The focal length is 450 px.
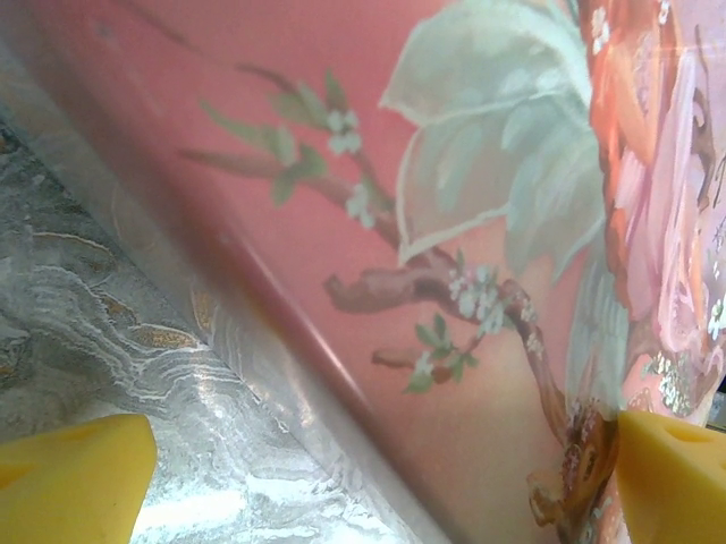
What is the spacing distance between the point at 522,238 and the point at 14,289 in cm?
10.0

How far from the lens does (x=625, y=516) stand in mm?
85

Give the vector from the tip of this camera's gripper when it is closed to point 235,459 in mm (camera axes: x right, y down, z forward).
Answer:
(-40, 19, 35)

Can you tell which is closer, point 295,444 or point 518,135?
point 518,135

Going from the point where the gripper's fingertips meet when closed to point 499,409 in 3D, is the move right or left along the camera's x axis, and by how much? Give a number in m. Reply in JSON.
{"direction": "right", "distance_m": 0.022}

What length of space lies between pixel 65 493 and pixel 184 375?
1.84 inches

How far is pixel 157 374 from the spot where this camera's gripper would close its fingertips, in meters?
0.057

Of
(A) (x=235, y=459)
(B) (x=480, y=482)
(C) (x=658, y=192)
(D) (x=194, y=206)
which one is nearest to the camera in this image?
(D) (x=194, y=206)

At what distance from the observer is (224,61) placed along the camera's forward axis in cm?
5.5

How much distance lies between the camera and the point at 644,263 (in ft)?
0.330

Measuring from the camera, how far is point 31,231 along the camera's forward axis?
0.090 m

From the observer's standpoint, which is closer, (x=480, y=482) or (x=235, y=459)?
(x=480, y=482)

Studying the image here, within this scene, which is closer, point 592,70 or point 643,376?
point 592,70

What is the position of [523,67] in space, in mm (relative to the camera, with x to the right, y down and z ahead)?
(26, -35, 75)

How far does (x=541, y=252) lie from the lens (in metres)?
0.080

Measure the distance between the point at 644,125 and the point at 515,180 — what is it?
43 millimetres

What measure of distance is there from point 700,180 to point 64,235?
155 millimetres

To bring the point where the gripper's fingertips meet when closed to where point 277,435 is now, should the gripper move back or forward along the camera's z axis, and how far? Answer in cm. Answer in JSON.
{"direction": "forward", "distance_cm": 4.4}

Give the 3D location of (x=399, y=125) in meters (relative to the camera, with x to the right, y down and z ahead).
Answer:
(0.005, -0.021, 0.065)

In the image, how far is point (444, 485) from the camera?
0.075 m

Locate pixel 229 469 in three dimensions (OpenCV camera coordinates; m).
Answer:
(-0.040, 0.056, 0.126)

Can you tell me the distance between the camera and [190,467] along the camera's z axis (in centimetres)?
11.8

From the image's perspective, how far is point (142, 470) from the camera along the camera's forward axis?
0.090 m

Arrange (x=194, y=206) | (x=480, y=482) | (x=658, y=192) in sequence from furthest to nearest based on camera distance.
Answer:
1. (x=658, y=192)
2. (x=480, y=482)
3. (x=194, y=206)

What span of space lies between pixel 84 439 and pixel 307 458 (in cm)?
8.1

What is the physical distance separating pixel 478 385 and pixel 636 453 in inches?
1.35

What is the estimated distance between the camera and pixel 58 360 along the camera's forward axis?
95mm
